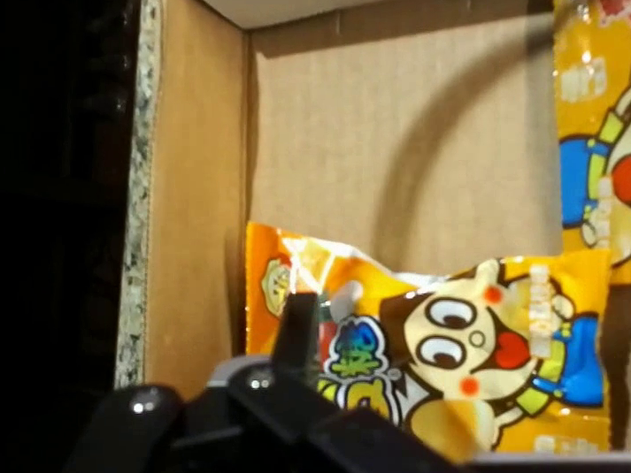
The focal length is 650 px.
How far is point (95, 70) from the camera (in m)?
1.331
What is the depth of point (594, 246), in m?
0.175
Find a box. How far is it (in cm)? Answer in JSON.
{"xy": [356, 122], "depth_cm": 21.0}
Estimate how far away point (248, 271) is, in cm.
21.3
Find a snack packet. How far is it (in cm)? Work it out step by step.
Pixel: (462, 352)
Edges: (247, 333), (597, 361)
Size in the image = sqrt((597 - 247)^2 + (361 - 333)^2) = 351 px
Real size: about 10.8 cm
Depth = focal length * real size / size in the image = 650 * 10.8 / 351 = 20.0 cm
